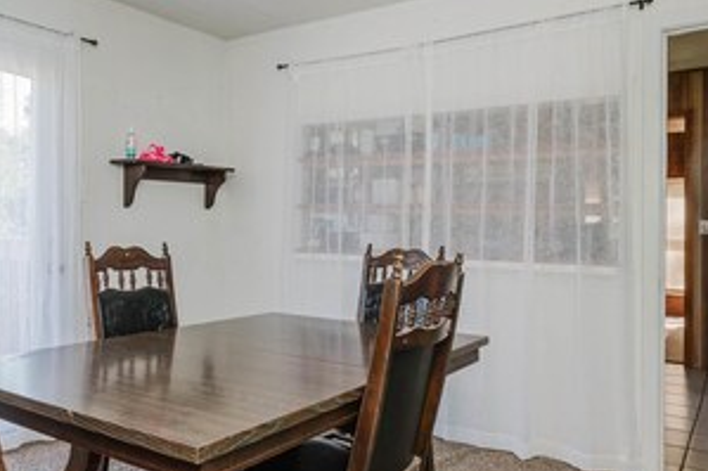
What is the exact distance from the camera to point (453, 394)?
3.68 metres

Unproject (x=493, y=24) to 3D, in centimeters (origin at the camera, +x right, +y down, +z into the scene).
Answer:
(71, -112, 360)

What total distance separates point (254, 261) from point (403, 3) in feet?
6.12

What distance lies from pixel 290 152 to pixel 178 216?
825 mm

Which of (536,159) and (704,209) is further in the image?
(704,209)

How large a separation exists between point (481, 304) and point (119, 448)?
251cm

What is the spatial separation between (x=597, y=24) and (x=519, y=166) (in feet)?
2.48

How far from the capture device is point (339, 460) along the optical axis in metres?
2.01

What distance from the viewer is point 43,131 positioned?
10.4 ft

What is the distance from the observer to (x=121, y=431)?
52.3 inches

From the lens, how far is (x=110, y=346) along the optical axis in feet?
7.09

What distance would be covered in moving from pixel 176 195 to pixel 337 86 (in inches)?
48.2

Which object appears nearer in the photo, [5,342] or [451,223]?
[5,342]

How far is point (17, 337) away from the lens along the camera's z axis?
3048mm

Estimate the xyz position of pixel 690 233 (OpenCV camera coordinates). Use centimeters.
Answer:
(258, -3, 559)

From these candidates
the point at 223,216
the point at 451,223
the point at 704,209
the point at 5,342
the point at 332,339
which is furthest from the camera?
the point at 704,209

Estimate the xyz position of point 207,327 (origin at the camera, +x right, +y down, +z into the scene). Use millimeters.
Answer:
(-603, 372, 2614)

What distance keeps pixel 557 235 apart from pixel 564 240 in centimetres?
4

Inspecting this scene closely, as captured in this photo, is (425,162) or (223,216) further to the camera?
(223,216)

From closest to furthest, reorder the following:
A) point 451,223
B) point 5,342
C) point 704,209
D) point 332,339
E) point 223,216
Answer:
point 332,339, point 5,342, point 451,223, point 223,216, point 704,209

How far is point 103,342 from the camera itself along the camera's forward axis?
7.34 feet

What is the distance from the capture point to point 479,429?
143 inches

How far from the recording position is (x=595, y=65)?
10.9 ft
